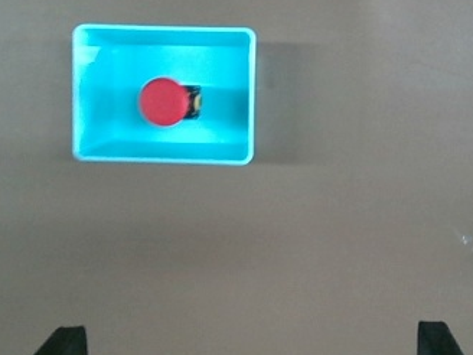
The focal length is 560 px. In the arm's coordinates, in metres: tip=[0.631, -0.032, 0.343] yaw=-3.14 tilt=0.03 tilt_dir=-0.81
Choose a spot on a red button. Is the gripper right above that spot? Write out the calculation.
Red button: pixel (162, 103)
Where the gripper would land: (288, 167)
Gap right in the image ~ -0.094 m
Gap up in the image ~ 0.062 m
Image right, in the arm's axes = (cos(yaw), sin(yaw)) = (cos(-3.14), sin(-3.14)) = (-1.000, -0.002)
Image up, in the arm's axes = (-sin(yaw), cos(yaw)) = (0.002, -1.000)
Move = gap right * image right + gap up * image up = -0.094 * (-1.000, -0.002) + 0.062 * (0.002, -1.000) = (0.094, -0.062) m
Target = tip + move = (0.631, -0.032) + (0.094, -0.062) = (0.725, -0.094) m
Distance to move = sqrt(0.094**2 + (-0.062)**2) = 0.113 m
Lined up (within 0.02 m)? 0.113 >= 0.02, so no
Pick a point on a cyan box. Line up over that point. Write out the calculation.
Cyan box: pixel (163, 33)
Where the gripper would land: (288, 167)
Gap right in the image ~ -0.100 m
Gap up in the image ~ 0.119 m
Image right, in the arm's axes = (cos(yaw), sin(yaw)) = (cos(-3.14), sin(-3.14)) = (-1.000, -0.002)
Image up, in the arm's axes = (-sin(yaw), cos(yaw)) = (0.002, -1.000)
Move = gap right * image right + gap up * image up = -0.100 * (-1.000, -0.002) + 0.119 * (0.002, -1.000) = (0.100, -0.119) m
Target = tip + move = (0.631, -0.032) + (0.100, -0.119) = (0.731, -0.151) m
Distance to move = sqrt(0.100**2 + (-0.119)**2) = 0.155 m
Lined up before moving (within 0.02 m)? 0.155 >= 0.02, so no
